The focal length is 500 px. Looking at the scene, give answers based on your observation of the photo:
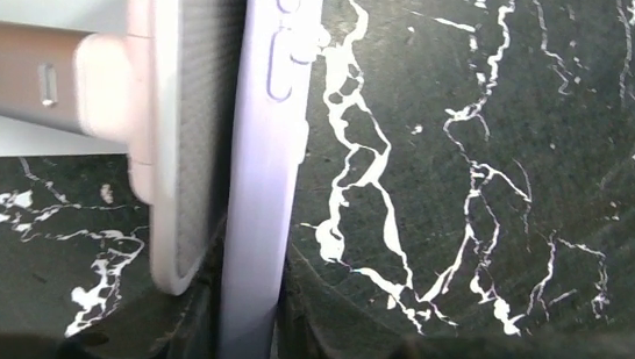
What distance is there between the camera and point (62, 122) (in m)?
0.097

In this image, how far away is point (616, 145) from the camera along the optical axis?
252 millimetres

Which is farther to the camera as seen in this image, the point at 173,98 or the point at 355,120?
the point at 355,120

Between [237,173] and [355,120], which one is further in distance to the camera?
[355,120]

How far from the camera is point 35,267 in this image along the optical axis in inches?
6.69

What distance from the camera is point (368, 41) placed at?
186 millimetres

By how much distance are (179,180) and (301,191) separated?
11.7 centimetres

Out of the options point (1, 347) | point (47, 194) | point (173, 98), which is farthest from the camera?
point (47, 194)

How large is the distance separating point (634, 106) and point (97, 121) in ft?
0.790

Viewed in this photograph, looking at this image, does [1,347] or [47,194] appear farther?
[47,194]

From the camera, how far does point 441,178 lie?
0.728 feet

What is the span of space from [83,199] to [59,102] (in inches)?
3.21

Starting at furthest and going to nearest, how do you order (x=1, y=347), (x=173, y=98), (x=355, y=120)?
(x=355, y=120), (x=173, y=98), (x=1, y=347)

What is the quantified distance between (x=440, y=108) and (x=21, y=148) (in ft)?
0.508

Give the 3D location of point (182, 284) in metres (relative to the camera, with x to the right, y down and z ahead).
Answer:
(-0.026, 0.020, 0.092)

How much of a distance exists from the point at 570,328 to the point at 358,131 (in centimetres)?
18.6

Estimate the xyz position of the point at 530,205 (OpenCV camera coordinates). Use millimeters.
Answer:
(98, 12, 247)

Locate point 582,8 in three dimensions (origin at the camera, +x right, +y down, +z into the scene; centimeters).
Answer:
(10.5, -6.8, 21.5)

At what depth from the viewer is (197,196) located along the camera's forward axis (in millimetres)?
91

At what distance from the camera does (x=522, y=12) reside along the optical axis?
205 millimetres

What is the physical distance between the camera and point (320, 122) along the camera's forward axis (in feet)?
0.627

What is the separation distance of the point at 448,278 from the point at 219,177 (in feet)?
0.576

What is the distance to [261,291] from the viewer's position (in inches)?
3.84
